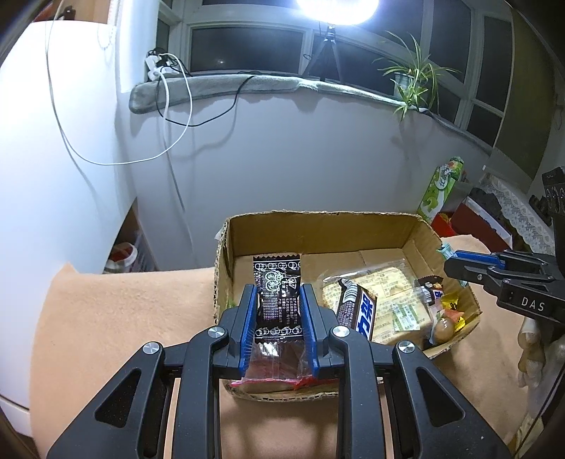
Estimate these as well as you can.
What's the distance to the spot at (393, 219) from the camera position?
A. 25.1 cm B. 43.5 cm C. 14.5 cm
A
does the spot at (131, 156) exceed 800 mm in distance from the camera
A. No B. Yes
A
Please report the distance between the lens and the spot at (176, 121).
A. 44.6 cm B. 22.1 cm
A
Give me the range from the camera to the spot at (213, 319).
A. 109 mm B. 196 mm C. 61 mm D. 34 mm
B
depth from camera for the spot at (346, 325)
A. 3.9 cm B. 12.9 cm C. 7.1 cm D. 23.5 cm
B
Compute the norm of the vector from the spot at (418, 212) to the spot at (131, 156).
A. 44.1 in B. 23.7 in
A
